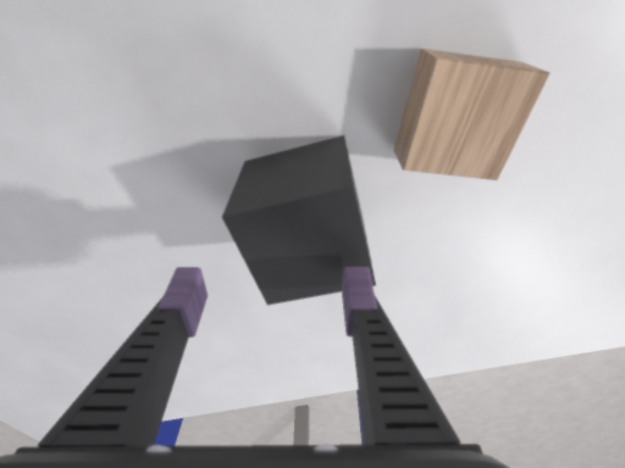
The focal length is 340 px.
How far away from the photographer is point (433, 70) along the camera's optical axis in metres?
0.118

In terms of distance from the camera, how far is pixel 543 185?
0.169 m

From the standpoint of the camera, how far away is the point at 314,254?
0.133 metres

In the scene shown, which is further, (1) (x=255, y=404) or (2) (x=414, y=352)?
(1) (x=255, y=404)

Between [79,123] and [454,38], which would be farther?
[79,123]

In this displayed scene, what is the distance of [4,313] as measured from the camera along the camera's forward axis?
0.761ft

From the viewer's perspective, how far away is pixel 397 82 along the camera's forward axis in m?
0.141

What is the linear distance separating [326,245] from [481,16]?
0.342ft

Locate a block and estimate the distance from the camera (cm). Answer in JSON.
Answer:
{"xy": [298, 221], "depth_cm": 12.4}

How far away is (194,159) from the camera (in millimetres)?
163

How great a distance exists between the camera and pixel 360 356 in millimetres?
100

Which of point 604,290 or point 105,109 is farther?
point 604,290

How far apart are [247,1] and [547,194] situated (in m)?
0.165

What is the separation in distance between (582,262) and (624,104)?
0.094 meters

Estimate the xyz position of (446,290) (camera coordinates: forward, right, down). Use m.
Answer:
(0.214, 0.085, 0.036)

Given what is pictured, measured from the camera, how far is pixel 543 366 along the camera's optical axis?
1556 millimetres

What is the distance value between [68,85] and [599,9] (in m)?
0.212

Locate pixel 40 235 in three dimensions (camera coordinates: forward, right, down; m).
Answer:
(0.191, -0.154, 0.001)
